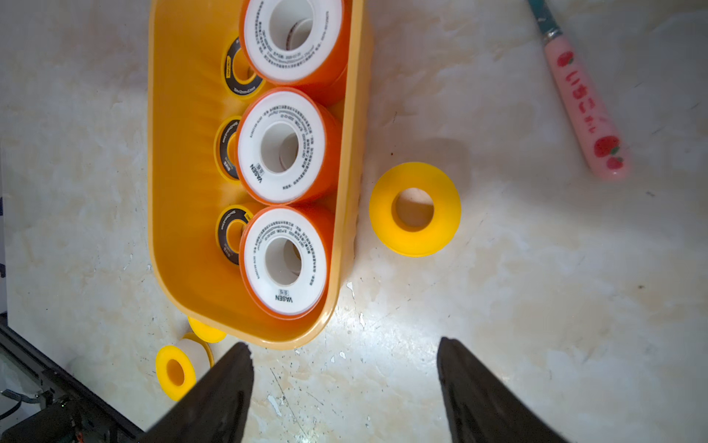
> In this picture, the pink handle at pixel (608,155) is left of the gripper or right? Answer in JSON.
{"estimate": "right"}
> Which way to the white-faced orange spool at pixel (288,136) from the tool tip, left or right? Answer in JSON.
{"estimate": "left"}
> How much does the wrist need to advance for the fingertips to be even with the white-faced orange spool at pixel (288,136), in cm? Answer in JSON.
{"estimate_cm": 12}
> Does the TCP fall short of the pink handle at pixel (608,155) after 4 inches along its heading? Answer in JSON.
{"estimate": false}
